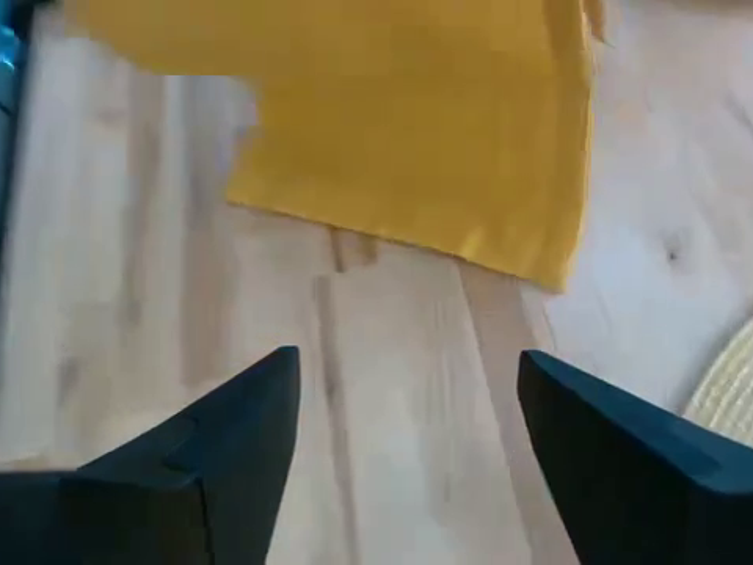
Distance, please: fingertips to the yellow napkin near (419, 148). Report lengths in cm. Round it.
23
